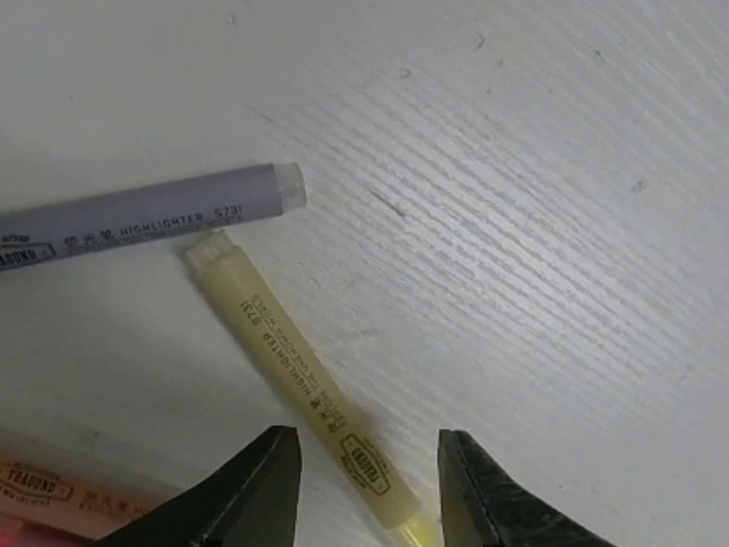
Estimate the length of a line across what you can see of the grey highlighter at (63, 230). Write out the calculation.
True span ≈ 1.1 cm
Edge pixels: (58, 202), (69, 255)
Apparent span = √((69 - 58)² + (255 - 202)²) = 54 px
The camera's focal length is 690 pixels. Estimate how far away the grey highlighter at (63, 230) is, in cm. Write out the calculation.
Distance from the camera = focal length · true span / apparent span = 690 · 1.1 / 54 = 14.1 cm
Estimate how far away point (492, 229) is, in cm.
16.9
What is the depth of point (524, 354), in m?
0.178
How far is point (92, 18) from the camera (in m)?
0.140
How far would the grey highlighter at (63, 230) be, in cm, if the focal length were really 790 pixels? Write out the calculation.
Distance from the camera = focal length · true span / apparent span = 790 · 1.1 / 54 = 16.1 cm
